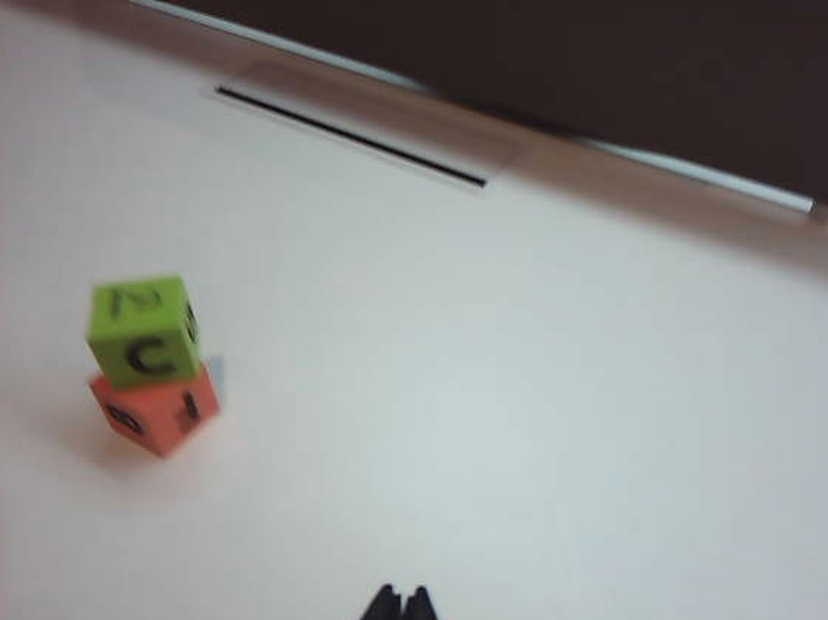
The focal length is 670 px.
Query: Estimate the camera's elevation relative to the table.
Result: 397mm
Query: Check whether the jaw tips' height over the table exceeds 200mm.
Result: Yes
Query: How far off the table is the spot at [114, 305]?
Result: 100mm
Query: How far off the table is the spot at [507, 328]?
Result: 0mm
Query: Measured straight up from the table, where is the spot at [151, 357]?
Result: 77mm
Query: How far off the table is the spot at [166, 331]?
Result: 97mm
